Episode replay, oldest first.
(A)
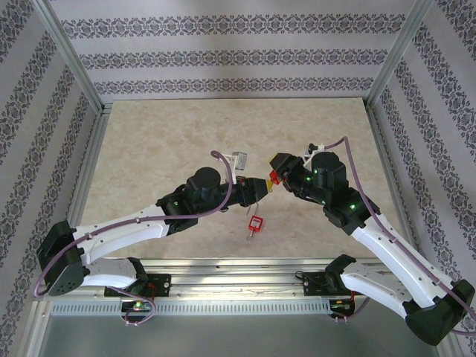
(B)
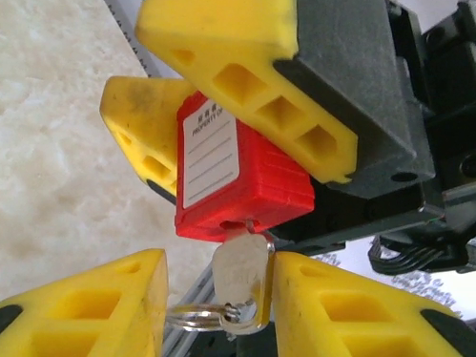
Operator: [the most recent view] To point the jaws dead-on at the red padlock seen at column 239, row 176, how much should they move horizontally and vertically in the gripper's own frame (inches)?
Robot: 0.2 in right; 0.9 in up
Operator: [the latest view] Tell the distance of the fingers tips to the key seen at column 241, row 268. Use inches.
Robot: 0.2 in
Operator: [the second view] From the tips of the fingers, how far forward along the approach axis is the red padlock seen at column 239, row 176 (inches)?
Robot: 0.3 in
